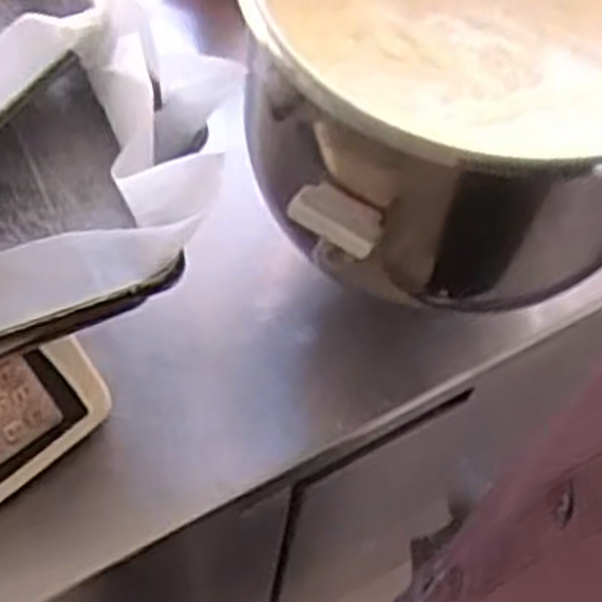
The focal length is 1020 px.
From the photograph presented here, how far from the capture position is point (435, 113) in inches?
28.91

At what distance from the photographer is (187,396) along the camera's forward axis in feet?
2.911

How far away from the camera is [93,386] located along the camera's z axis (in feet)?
2.703

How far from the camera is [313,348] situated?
3.034 feet

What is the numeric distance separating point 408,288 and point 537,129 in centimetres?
16.2

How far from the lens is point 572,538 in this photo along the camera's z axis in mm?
292

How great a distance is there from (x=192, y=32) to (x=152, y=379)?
46.5 cm

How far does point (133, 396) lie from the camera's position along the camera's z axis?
0.879m

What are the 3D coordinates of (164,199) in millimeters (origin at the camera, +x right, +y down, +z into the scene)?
(-89, -65, 663)

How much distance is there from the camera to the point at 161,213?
2.197ft

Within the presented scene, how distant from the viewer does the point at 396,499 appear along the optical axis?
4.725ft

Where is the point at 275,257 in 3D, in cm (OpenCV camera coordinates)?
(-2.5, -4.0, 97.1)

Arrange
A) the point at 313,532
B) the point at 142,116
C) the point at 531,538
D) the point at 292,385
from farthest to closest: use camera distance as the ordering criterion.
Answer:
the point at 313,532, the point at 292,385, the point at 142,116, the point at 531,538

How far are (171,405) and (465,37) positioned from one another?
14.93 inches

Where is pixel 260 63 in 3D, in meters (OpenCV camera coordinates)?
(-0.030, -0.171, 0.756)

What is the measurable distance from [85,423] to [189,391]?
10.4 centimetres

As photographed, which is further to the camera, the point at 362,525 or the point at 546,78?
the point at 362,525

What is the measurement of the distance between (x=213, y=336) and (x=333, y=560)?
2.042ft

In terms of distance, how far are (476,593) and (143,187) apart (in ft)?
1.249

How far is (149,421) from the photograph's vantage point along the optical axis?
865 millimetres

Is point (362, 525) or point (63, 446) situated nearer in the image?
point (63, 446)

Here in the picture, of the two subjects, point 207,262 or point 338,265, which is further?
point 207,262

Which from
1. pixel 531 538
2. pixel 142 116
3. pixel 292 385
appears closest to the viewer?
pixel 531 538
